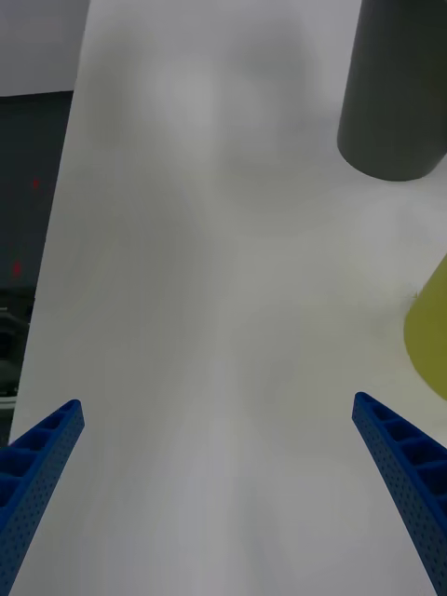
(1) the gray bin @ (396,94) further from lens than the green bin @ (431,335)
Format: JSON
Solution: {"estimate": true}
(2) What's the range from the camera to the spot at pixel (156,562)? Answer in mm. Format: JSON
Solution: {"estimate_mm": 315}
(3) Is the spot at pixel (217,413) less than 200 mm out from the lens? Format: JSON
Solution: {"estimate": false}
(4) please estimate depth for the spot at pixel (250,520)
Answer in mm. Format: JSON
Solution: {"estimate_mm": 332}
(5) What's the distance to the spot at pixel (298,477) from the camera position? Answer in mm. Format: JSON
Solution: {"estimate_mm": 350}
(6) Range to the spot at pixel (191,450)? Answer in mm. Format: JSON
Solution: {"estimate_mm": 361}
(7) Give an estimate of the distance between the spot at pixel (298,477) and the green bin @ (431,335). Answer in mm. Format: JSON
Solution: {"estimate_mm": 192}
